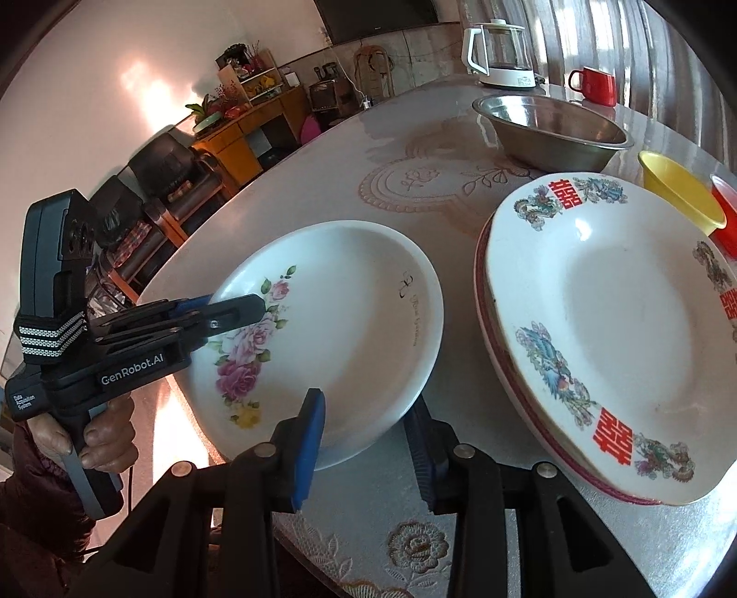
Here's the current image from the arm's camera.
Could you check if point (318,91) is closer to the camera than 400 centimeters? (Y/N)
Y

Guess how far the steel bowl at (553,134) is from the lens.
Looks like 14.4 centimeters.

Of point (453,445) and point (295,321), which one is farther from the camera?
That would be point (295,321).

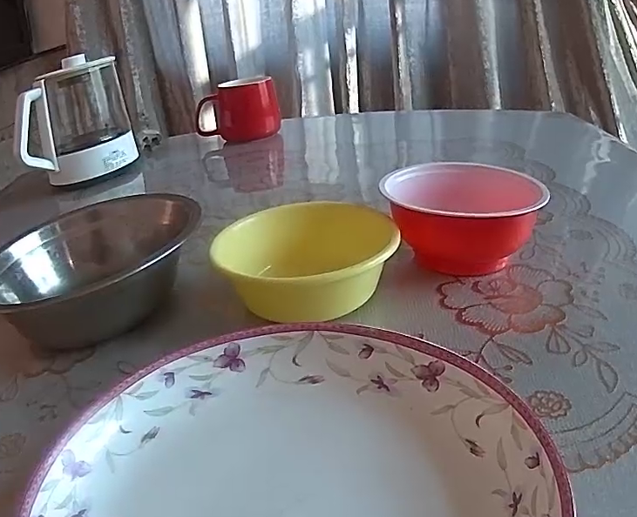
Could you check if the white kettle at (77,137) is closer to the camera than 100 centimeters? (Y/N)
Y

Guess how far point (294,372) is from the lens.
Looks like 25.7 centimeters.

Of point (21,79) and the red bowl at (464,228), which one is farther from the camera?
That would be point (21,79).

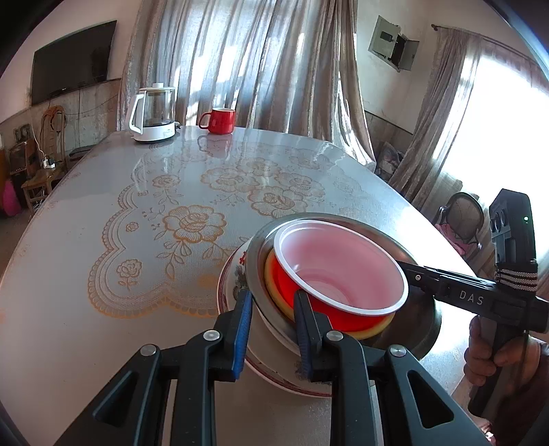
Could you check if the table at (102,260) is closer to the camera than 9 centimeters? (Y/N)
N

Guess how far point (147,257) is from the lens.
Looks like 22.0 centimeters.

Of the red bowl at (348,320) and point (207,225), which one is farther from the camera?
That would be point (207,225).

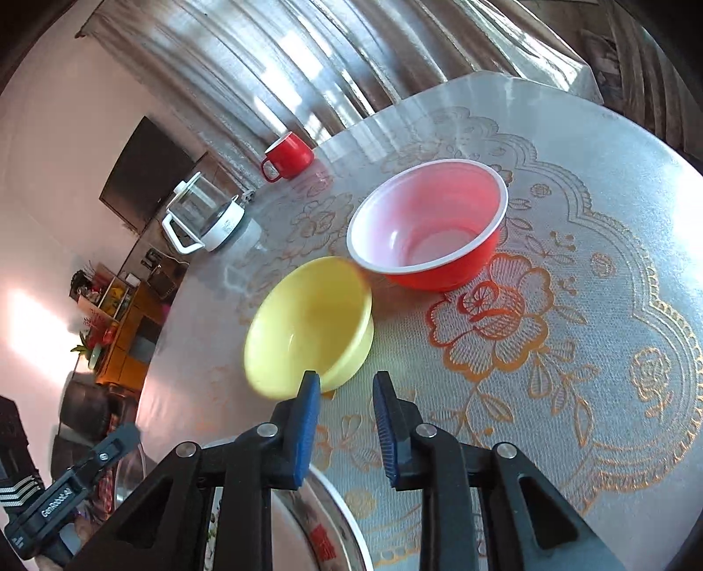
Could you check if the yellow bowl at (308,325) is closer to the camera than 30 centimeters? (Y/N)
Y

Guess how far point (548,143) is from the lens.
Looks like 19.0 centimeters.

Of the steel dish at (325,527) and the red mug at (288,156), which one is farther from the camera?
That would be the red mug.

